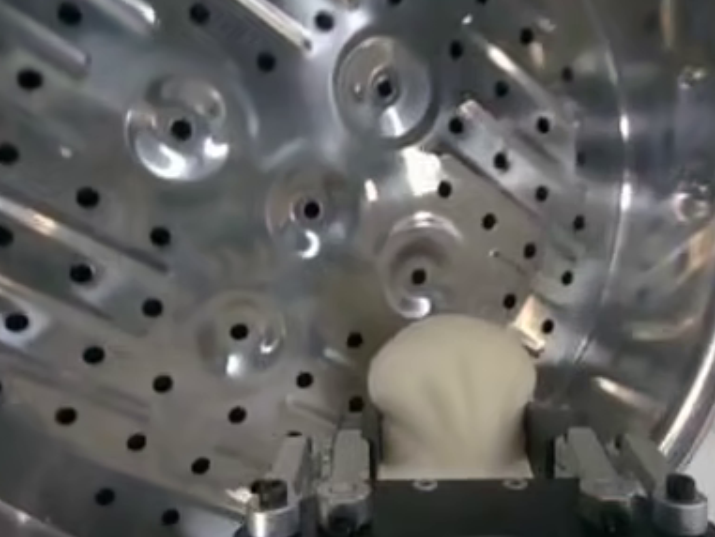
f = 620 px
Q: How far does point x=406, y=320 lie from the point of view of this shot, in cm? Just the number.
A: 24.7
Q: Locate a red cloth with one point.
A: not in view
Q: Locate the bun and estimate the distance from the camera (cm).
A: x=451, y=402, 21.6 centimeters
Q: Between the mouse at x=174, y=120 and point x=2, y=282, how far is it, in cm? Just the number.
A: not in frame
